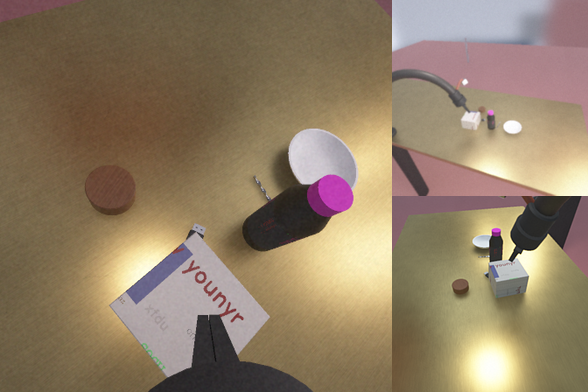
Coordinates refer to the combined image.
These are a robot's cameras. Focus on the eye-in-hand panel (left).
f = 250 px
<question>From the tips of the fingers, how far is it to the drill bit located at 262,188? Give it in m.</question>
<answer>Approx. 0.200 m</answer>
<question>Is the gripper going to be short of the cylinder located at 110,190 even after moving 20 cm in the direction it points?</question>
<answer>No</answer>
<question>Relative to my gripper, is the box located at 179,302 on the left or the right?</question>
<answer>Left</answer>
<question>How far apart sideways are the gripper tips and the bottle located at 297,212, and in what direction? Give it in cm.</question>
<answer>Right: 7.6 cm</answer>
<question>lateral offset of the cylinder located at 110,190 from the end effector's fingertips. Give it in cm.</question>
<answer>Left: 9.4 cm</answer>
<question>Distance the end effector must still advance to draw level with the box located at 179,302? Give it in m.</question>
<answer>Approx. 0.030 m</answer>
